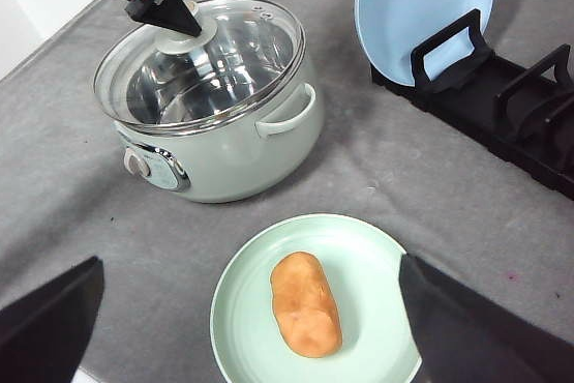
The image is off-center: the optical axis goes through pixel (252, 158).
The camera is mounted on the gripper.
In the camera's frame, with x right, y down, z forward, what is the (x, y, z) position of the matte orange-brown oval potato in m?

(0.044, 0.125, 0.403)

